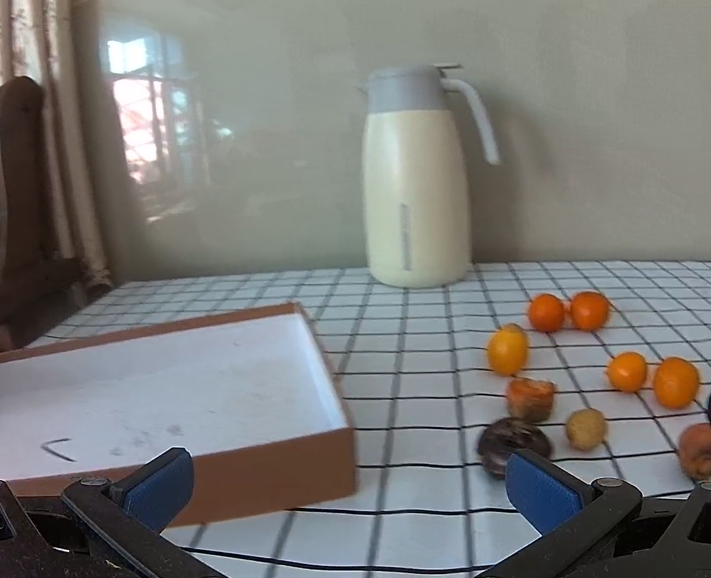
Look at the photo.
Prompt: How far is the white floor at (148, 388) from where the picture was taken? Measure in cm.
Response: 38.1 centimeters

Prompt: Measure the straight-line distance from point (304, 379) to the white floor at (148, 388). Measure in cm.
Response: 13.9 centimeters

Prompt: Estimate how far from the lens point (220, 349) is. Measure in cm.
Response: 42.0 centimeters

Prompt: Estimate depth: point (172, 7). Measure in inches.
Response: 25.8 inches

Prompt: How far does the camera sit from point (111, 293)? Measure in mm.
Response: 709 millimeters

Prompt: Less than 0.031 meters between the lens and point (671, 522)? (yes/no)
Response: No

